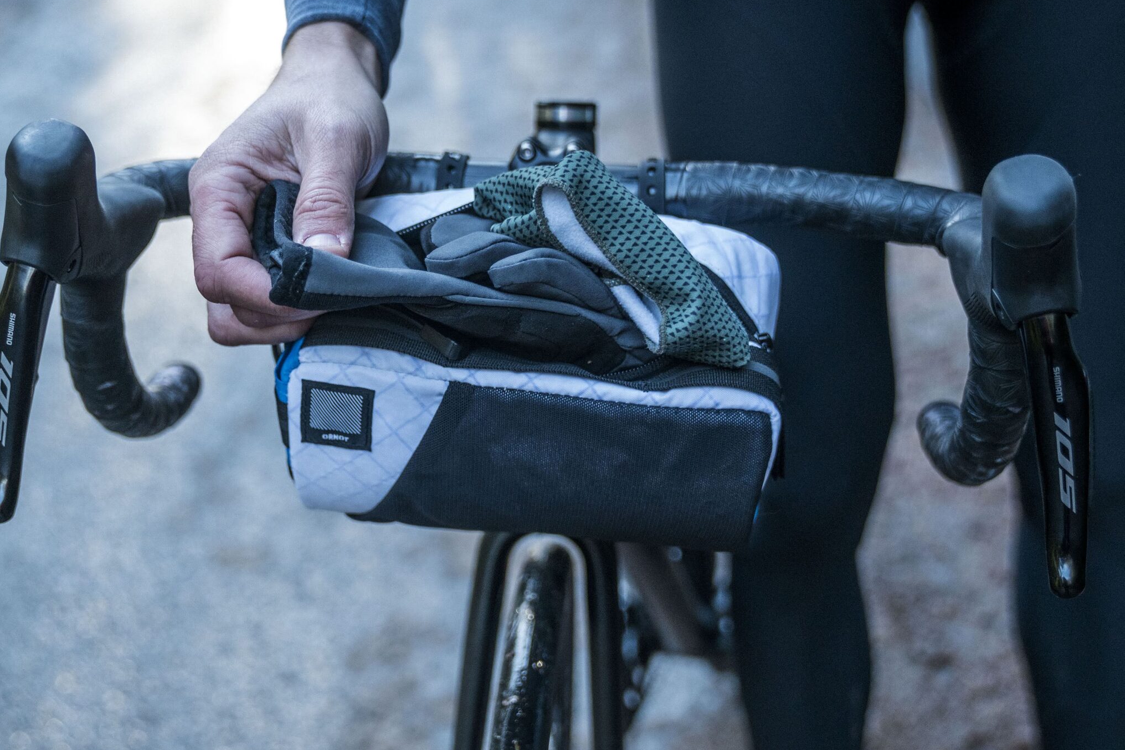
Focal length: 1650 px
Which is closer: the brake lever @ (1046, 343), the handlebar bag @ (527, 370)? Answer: brake lever
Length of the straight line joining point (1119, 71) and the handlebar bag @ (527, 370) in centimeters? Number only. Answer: 38.4
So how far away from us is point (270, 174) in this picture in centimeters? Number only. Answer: 80.0
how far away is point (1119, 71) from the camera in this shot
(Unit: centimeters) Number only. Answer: 87.7
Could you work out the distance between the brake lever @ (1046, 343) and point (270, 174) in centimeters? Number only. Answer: 36.3
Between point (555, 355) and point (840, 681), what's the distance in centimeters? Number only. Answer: 39.1
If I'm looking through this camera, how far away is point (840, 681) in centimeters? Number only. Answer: 102.0
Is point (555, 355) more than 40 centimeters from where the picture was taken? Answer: Yes.
